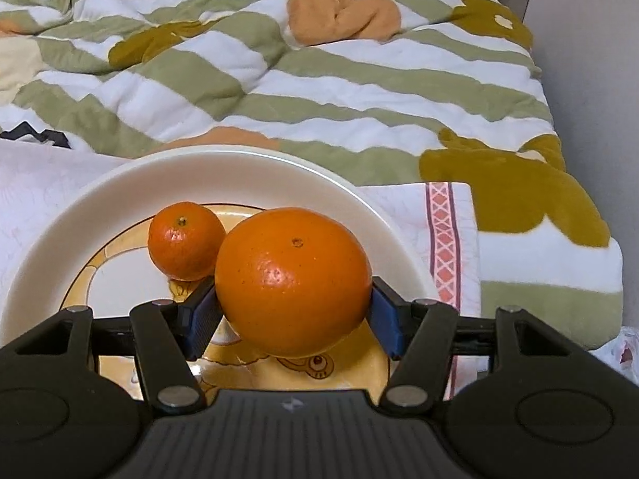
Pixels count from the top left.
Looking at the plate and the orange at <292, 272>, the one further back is the plate.
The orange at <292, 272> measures 50 mm across.
